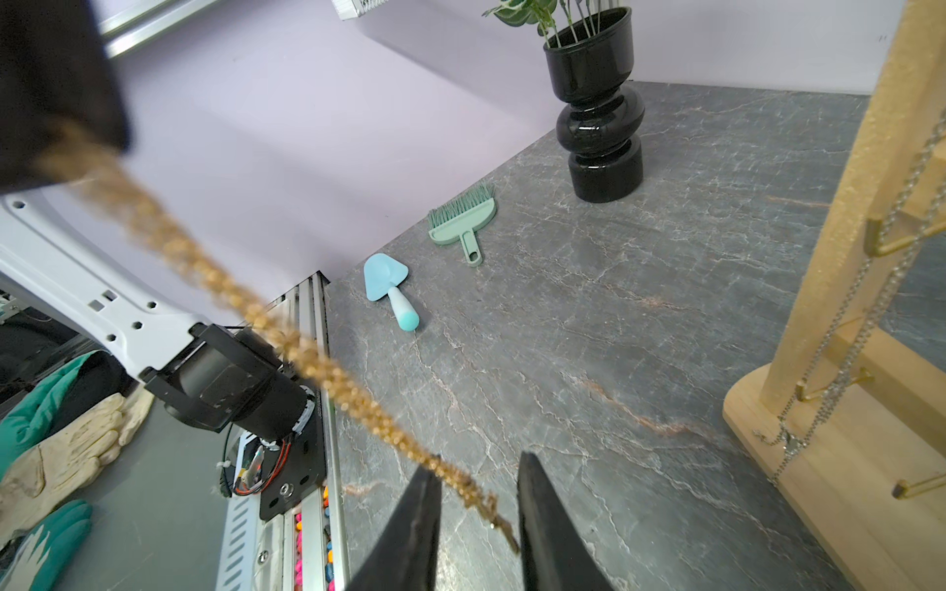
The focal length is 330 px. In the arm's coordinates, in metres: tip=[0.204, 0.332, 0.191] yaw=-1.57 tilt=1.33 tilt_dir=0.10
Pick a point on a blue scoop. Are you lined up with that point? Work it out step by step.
Blue scoop: pixel (389, 286)
Going straight down, the gripper lands at: (591, 589)
Error right in the picture ≈ -0.209 m
Error up in the picture ≈ 0.332 m
Picture right, in the arm's axes = (cos(yaw), sin(yaw)) = (cos(-1.57), sin(-1.57)) = (0.001, -1.000)
Picture up, in the arm's axes = (-sin(yaw), cos(yaw)) = (1.000, 0.001)
Move = error right × picture right + error up × picture up = -0.209 × (0.001, -1.000) + 0.332 × (1.000, 0.001) = (0.332, 0.209) m
Goal = tip + move = (0.204, 0.332) + (0.332, 0.209) = (0.536, 0.541) m
Distance to move = √(0.332² + 0.209²) = 0.392 m
Lined up (within 0.02 m)? 0.392 ≥ 0.02, so no
